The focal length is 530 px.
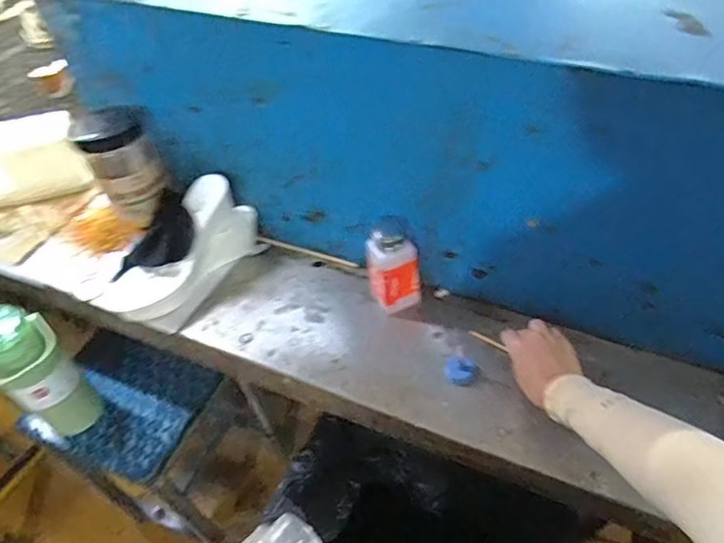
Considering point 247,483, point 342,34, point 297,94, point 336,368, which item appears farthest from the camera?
point 247,483

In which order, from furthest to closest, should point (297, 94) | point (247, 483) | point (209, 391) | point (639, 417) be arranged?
1. point (247, 483)
2. point (209, 391)
3. point (297, 94)
4. point (639, 417)

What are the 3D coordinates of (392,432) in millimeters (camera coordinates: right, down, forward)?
(40, 204, 673)

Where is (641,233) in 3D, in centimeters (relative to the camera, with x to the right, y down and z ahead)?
(30.4, -4.1, 55.7)

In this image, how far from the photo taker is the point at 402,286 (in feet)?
2.303

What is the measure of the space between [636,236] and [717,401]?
0.770 feet

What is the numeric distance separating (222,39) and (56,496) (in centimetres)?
132.9

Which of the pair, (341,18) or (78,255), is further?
(78,255)

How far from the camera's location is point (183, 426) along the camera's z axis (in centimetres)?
96.9

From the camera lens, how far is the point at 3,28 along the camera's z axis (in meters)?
1.548

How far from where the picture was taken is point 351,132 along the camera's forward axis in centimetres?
63.0

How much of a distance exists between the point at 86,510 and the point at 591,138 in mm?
1470

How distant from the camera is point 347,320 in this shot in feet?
2.402

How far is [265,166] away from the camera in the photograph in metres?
0.729

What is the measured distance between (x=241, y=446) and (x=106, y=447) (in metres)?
0.554

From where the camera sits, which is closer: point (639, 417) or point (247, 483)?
point (639, 417)

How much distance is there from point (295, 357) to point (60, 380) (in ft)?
1.473

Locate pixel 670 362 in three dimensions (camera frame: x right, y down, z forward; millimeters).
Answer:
(384, 113, 637)

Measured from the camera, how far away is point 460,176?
60.4 centimetres

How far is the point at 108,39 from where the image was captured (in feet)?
2.297

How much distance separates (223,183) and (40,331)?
370 mm

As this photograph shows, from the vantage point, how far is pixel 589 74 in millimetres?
452
